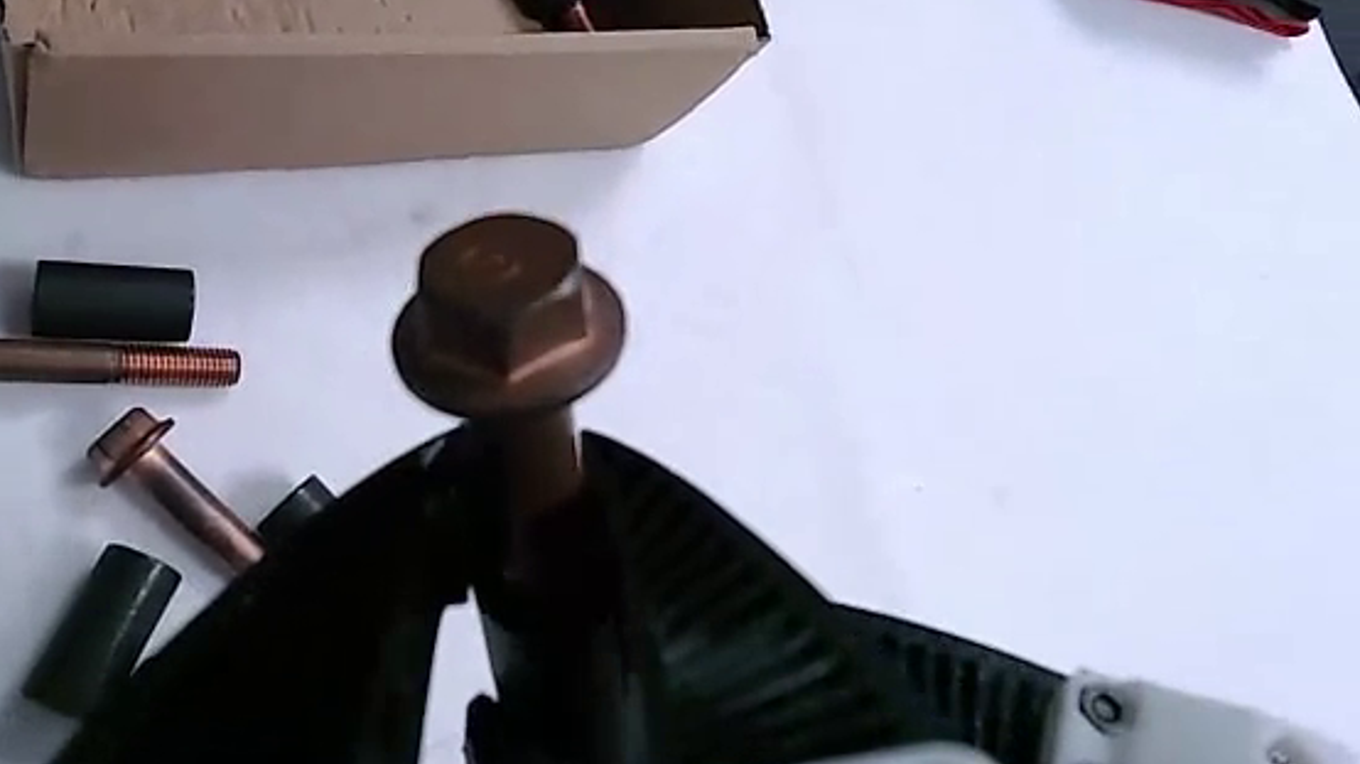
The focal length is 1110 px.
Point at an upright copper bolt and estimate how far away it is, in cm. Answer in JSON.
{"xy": [511, 325], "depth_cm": 10.6}
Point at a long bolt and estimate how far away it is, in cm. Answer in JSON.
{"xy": [55, 359], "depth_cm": 24.8}
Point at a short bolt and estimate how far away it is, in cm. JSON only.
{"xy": [180, 480], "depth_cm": 25.2}
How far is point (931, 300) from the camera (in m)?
0.397
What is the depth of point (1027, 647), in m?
0.362
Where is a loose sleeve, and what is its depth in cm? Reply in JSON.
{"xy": [114, 300], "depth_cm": 25.4}
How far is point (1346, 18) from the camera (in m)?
1.607
